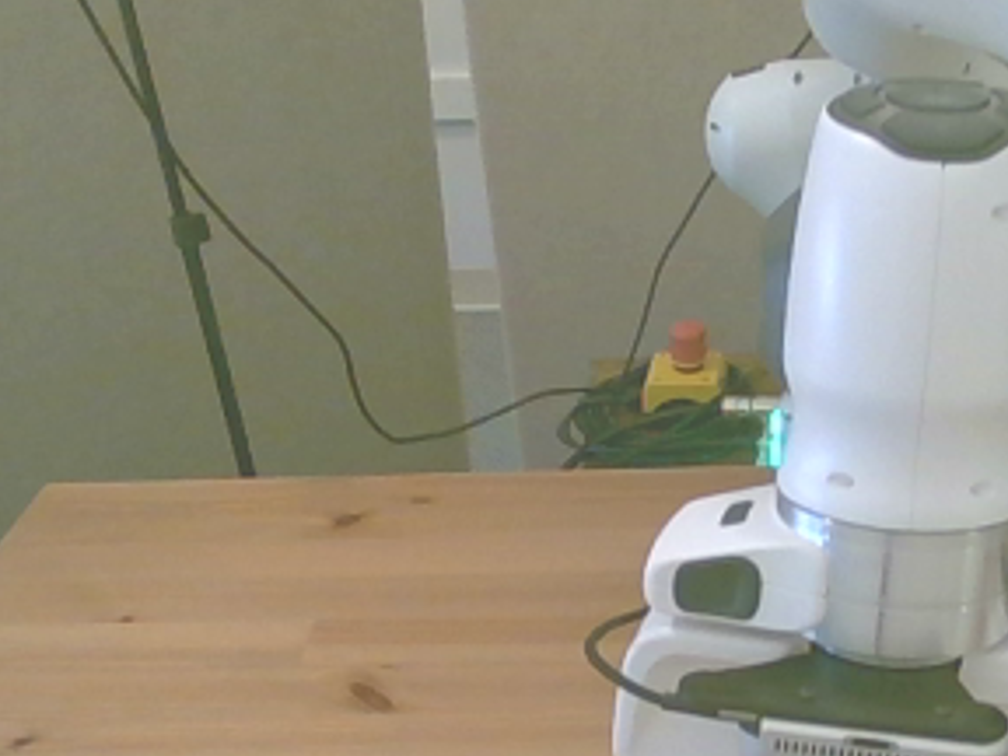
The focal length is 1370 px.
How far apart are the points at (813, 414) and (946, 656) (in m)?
0.09
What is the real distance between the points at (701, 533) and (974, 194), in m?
0.15
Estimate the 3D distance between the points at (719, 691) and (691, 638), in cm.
3.0
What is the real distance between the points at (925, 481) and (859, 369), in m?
0.04
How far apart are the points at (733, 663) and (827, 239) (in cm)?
16.1
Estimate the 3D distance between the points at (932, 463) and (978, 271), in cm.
6.2
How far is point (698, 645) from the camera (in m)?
0.50
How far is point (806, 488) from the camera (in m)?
0.46
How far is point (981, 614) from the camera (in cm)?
46.2
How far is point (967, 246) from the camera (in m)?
0.41
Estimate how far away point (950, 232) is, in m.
0.41
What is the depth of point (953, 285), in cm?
41.0
